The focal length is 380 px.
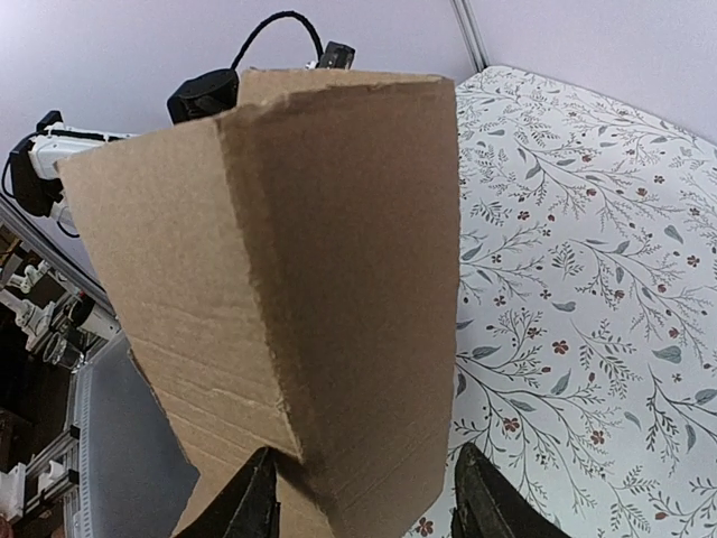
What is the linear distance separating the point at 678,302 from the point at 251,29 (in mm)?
767

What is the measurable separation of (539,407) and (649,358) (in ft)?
0.42

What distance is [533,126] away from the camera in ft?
1.92

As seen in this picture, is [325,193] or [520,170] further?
[520,170]

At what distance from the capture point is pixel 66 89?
48.3 cm

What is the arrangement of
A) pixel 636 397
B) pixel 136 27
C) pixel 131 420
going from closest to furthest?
pixel 636 397 → pixel 136 27 → pixel 131 420

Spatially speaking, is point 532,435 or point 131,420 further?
point 131,420

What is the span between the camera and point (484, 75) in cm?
75.6

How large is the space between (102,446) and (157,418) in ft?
0.60

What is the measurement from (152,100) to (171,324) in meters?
0.66

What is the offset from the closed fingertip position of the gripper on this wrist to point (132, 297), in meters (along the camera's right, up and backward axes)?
(-0.070, 0.043, -0.009)

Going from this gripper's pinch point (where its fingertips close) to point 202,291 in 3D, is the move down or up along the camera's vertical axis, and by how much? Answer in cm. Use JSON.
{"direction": "up", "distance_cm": 4.7}

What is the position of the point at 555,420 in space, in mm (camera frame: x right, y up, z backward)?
(188, -149, -316)

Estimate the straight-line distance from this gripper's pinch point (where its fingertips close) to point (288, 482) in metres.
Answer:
0.02

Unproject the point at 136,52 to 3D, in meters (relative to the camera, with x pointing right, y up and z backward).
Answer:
(-0.389, 0.373, -0.513)

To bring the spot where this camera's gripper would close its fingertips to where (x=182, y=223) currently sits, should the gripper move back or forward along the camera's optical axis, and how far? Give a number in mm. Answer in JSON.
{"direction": "back", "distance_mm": 20}

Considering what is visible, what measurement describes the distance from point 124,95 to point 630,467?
0.87m

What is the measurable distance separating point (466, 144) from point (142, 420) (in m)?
0.76

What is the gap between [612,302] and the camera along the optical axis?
35.6cm

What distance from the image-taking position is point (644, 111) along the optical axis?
1.601 feet

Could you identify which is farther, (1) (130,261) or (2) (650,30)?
(2) (650,30)

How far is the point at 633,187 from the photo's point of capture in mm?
423

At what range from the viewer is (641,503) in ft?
0.75

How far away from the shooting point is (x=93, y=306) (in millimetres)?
731

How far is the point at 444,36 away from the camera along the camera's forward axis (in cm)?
74.8

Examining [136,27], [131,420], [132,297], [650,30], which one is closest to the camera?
[132,297]

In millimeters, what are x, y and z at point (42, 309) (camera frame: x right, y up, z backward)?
(-1187, -161, -1078)
